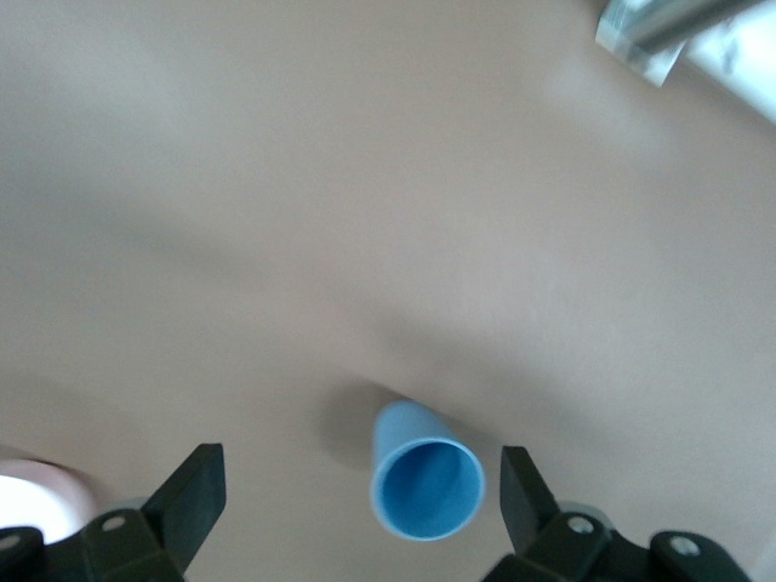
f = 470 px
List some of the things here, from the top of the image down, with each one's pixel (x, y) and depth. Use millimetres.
- blue plastic cup: [401, 418], 386 mm
- white round object: [45, 497], 379 mm

